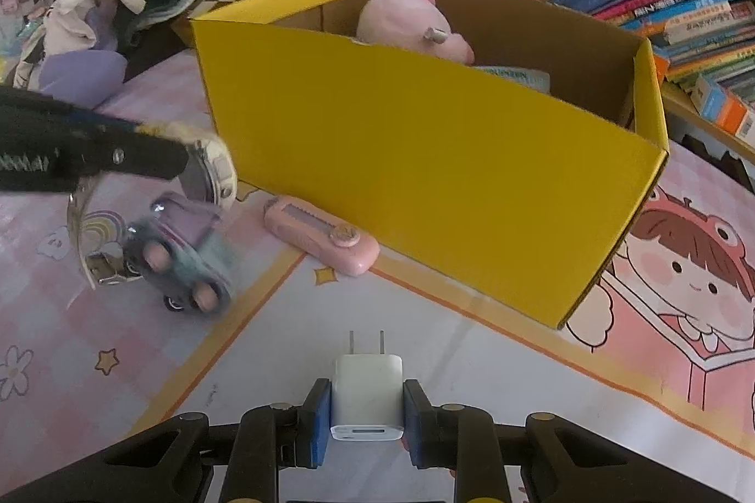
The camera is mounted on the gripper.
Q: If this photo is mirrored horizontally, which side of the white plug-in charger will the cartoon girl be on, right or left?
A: Left
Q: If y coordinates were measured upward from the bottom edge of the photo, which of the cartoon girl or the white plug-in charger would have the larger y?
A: The cartoon girl
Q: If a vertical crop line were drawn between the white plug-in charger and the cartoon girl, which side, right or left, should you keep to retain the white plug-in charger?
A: Left
